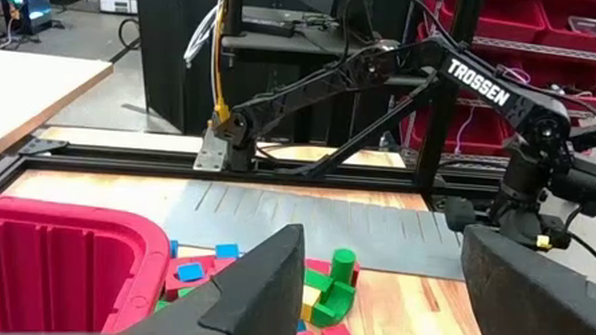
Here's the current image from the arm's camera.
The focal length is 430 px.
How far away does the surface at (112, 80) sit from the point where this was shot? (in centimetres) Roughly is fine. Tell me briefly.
The surface at (112, 80) is at a depth of 367cm.
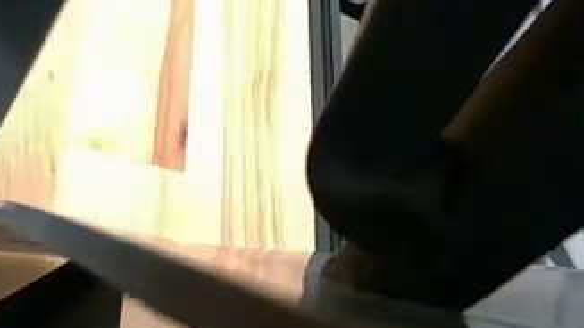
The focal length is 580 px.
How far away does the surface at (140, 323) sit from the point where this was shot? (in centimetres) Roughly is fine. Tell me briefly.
The surface at (140, 323) is at a depth of 19cm.
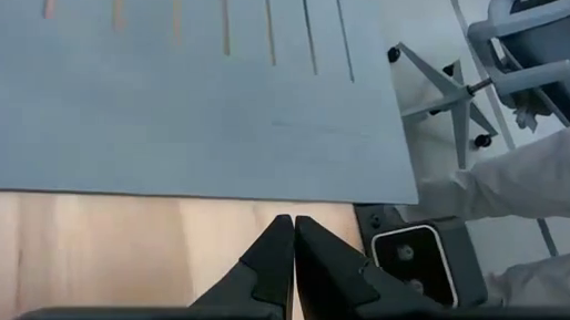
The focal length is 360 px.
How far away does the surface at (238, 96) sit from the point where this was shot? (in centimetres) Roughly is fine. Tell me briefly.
The surface at (238, 96) is at a depth of 22cm.
